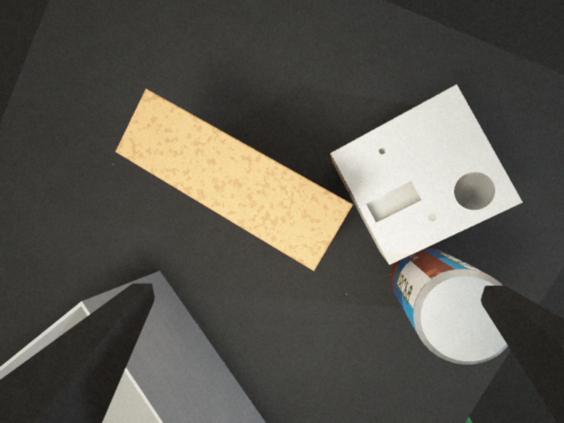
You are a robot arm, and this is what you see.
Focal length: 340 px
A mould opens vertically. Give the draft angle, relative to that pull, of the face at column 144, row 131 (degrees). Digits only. 90
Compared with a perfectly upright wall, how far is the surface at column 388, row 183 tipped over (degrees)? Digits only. 90
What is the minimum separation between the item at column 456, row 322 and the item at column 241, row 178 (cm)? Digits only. 7
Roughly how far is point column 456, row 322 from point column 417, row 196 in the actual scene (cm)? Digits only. 10
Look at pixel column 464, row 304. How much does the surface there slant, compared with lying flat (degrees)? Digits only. 0
